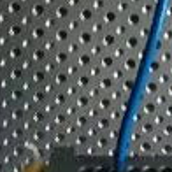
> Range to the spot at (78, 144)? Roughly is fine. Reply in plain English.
Estimated at 19 inches.
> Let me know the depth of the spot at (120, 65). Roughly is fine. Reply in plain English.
Its depth is about 18 inches.
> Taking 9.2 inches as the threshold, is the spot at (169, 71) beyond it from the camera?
yes
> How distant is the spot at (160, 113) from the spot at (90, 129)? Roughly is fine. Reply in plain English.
Best guess: 3 inches.
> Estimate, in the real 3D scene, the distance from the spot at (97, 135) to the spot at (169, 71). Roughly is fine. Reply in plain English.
roughly 4 inches
